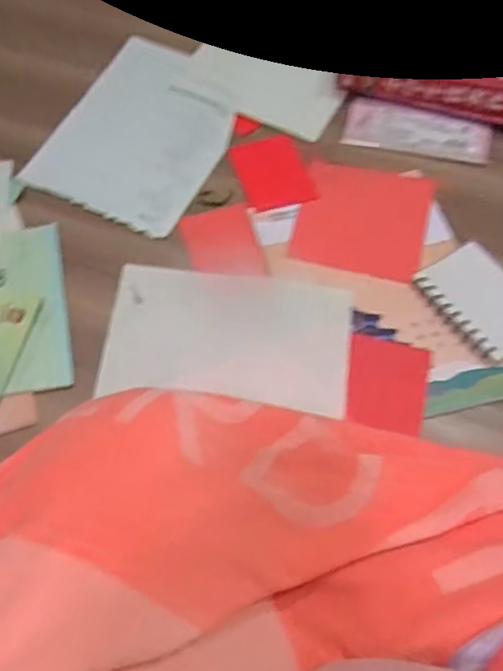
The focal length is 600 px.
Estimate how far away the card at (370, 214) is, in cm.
69.4
